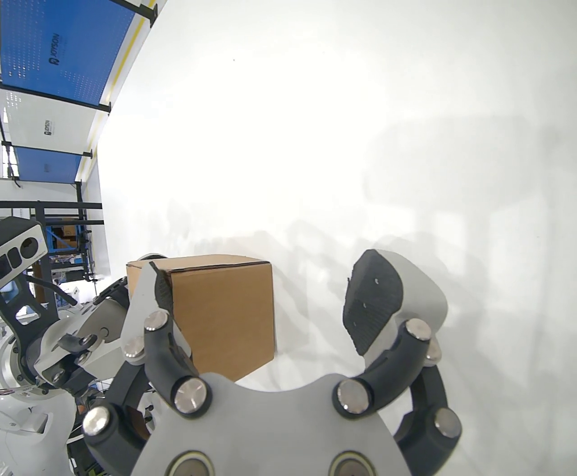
For the point at <82, 98> and the point at <239, 139>, whose distance to the camera is larger? Tell me briefly.
Answer:
The point at <82, 98>, by depth.
depth from camera for the point at <133, 389>
Answer in a sentence.
Answer:
I'd estimate 7.3 cm.
Q: distance between the point at <82, 98> and the point at <66, 361>? Tell me briefly.
Answer:
About 252.5 cm.
Give me the range from the camera to the point at <66, 361>. Answer in a sentence.
Answer:
The depth is 15.4 cm.
which is deeper the point at <106, 354> or the point at <127, 74>
Tell me briefly.
Answer:
the point at <127, 74>
the depth at the point at <101, 39>? Tell me briefly.
Answer:
Close to 130.1 cm.
Between the point at <106, 354> and the point at <127, 74>, how far is it? Answer in a sentence.
Answer:
It's about 207.2 cm.
